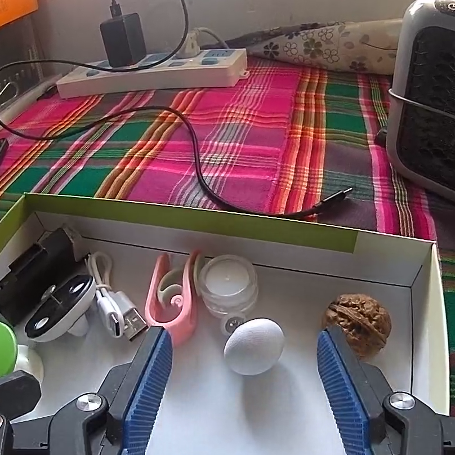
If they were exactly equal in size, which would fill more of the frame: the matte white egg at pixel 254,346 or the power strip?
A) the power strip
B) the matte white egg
B
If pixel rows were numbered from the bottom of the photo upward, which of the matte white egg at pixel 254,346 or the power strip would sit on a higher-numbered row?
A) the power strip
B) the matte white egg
A
